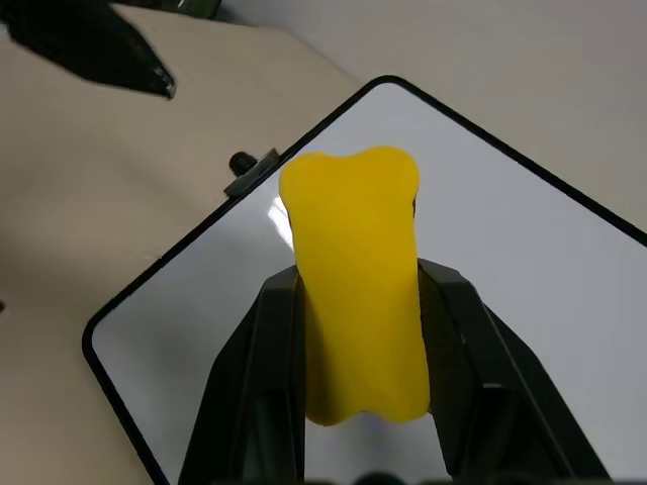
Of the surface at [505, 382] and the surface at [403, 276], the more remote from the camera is the surface at [403, 276].
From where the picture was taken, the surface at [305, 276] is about 0.09 m away.
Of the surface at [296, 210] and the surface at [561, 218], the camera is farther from the surface at [561, 218].
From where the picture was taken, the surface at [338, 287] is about 0.09 m away.
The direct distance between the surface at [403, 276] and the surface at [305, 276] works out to 0.02 m.
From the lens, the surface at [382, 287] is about 0.09 m away.
